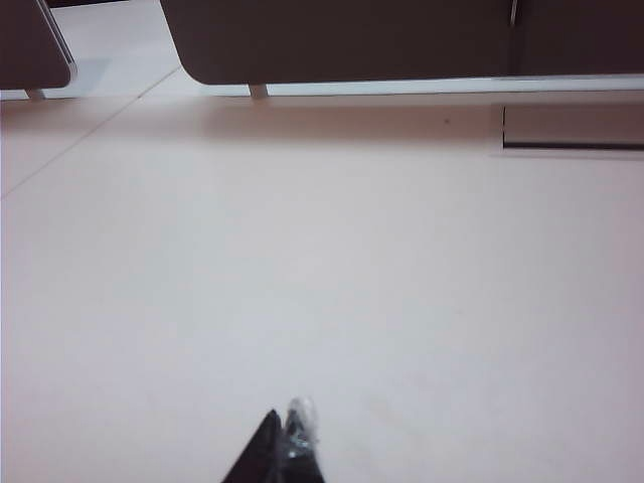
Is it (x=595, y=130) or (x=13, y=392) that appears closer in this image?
(x=13, y=392)

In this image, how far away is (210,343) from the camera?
30.8 centimetres

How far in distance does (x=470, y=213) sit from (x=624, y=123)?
210 millimetres

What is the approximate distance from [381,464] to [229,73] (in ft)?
1.750

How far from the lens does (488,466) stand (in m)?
0.223

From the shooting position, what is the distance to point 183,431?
26.1cm

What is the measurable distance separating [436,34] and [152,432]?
475mm

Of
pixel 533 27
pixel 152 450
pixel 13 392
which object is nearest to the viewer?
pixel 152 450

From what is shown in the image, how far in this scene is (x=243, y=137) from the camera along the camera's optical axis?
54.7cm

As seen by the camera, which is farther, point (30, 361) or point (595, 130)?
point (595, 130)

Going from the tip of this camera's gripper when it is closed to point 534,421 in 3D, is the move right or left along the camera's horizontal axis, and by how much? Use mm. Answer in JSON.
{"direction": "right", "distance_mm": 116}

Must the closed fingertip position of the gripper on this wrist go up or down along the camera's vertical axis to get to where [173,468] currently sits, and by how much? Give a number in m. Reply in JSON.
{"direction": "down", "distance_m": 0.084}

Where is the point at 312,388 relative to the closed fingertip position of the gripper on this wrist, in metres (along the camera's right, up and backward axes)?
(0.000, -0.051, -0.174)

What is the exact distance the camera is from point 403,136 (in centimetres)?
49.2

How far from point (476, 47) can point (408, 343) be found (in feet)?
1.228

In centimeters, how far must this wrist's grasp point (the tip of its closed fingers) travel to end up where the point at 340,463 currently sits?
15.9

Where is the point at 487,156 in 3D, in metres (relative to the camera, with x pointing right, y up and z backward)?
(0.153, 0.080, -0.439)

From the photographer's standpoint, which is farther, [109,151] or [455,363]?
[109,151]

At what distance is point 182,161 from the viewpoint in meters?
0.519

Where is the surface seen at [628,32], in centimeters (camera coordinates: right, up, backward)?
(30.3, 20.9, -45.9)

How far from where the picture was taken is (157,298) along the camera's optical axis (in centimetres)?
35.0

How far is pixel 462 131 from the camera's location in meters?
0.484

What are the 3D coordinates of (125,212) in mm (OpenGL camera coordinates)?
(-199, 27, -452)

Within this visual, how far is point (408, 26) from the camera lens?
51.4 cm

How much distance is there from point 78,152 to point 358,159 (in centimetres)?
35.9

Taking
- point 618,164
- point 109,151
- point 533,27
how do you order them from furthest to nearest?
1. point 109,151
2. point 533,27
3. point 618,164

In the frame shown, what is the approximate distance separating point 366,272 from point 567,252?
0.143m
